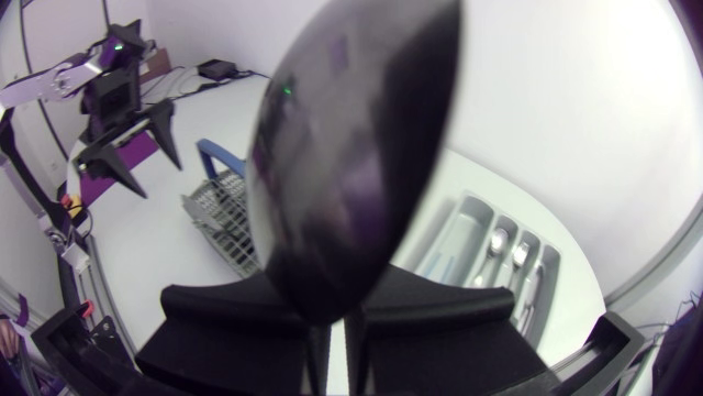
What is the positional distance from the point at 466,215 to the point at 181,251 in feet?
1.988

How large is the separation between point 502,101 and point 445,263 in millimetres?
420

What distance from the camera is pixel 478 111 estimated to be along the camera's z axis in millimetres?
568

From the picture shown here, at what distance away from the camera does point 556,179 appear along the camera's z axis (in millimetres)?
499

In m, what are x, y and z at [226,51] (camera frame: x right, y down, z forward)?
(-0.599, -0.702, 1.072)

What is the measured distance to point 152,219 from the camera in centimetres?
46.3

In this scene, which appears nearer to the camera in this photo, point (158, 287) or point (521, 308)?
point (521, 308)

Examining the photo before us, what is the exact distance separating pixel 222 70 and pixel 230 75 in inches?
1.77

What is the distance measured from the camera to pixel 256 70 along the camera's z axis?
40.35 inches

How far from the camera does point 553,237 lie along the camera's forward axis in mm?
458

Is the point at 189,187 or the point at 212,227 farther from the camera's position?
the point at 189,187

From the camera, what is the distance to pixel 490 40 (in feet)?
1.424

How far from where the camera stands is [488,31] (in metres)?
0.423

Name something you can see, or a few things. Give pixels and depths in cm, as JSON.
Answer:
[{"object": "organizer", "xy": [500, 264], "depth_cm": 40.1}]

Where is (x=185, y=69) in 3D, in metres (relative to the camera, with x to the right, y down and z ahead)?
(-0.956, -0.706, 1.190)

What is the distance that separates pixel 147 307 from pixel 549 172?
3.242 ft

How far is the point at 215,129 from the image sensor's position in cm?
71.5

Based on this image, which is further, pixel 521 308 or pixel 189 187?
pixel 189 187
